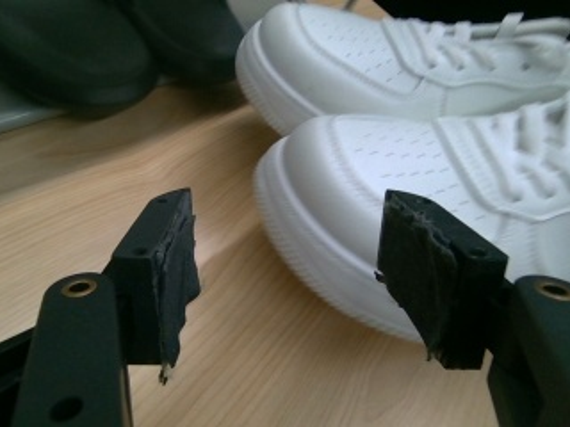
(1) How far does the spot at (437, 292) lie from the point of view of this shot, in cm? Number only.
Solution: 8.3
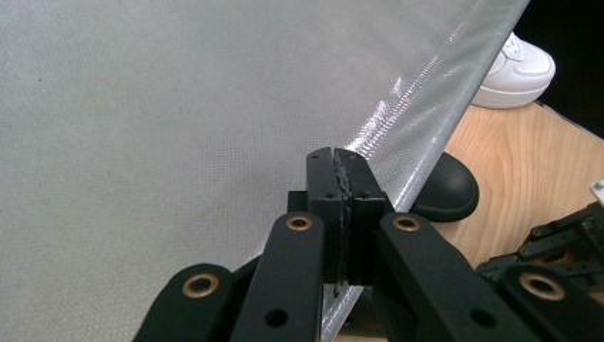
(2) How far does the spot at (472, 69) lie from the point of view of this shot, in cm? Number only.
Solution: 15.8
